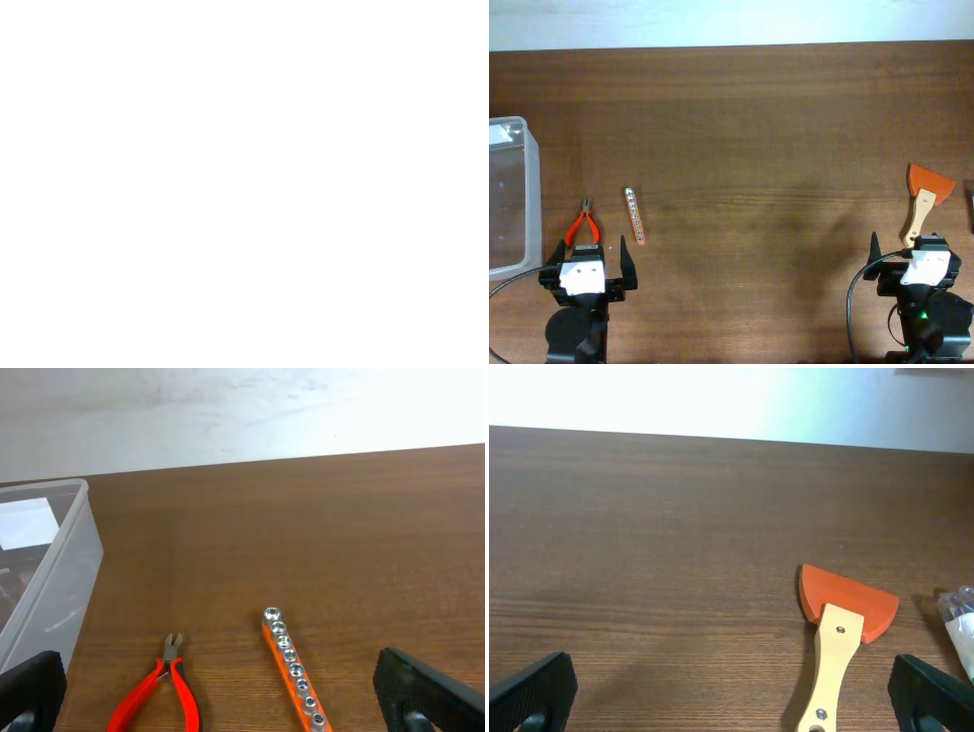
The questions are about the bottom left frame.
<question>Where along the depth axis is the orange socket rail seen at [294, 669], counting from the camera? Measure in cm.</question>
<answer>Approximately 24.8 cm</answer>
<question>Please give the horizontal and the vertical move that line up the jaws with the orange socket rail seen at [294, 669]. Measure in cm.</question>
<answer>Right 5.5 cm, down 11.8 cm</answer>
